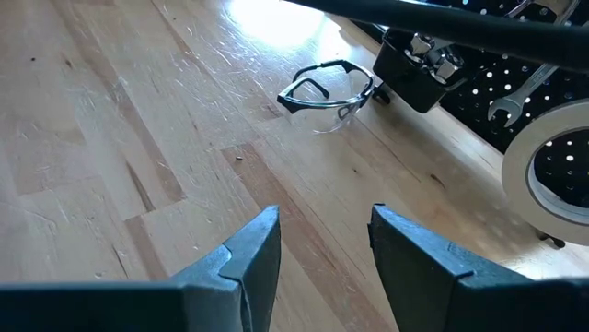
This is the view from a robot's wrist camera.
Q: Identify whether the pale tape roll near column 559, row 218 is left or right of the gripper in the image.
A: right
Q: How far should the hand move laterally to line up with the silver wrench near column 510, row 102? [centimeters]
A: 20 to the right
Q: Up or down, going by the wrist camera, to point the end effector at the silver wrench near column 510, row 102?
A: up
Q: Give me the range from the camera to the silver wrench near column 510, row 102. [centimeters] Just the number.
A: 30
Q: How far ahead of your fingertips is the pale tape roll near column 559, row 218, counting only the way the gripper faces? [centimeters] Just the number.
A: 13
